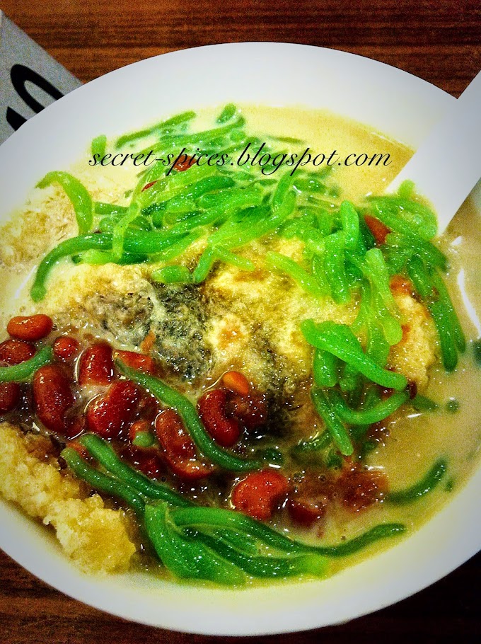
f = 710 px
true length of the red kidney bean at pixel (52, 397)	1.7 cm
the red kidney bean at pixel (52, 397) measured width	1.0 cm
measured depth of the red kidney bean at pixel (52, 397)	17.6 cm
